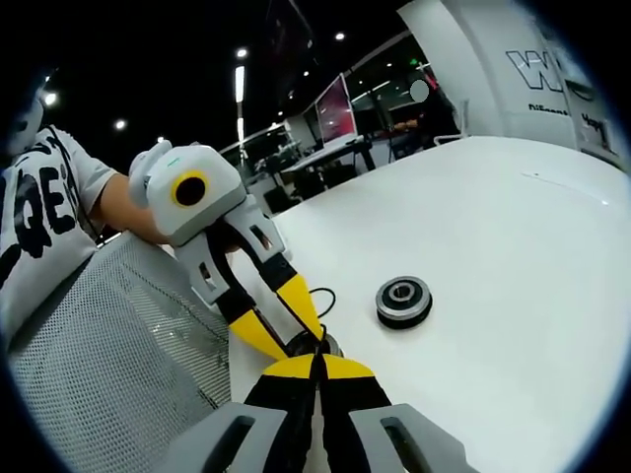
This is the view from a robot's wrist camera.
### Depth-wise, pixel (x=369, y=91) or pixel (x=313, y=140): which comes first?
pixel (x=369, y=91)

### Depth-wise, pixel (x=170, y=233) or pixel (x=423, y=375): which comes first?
pixel (x=423, y=375)

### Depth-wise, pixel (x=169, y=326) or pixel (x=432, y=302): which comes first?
pixel (x=432, y=302)

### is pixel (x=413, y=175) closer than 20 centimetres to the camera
No

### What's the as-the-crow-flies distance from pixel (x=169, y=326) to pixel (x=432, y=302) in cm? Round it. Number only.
25

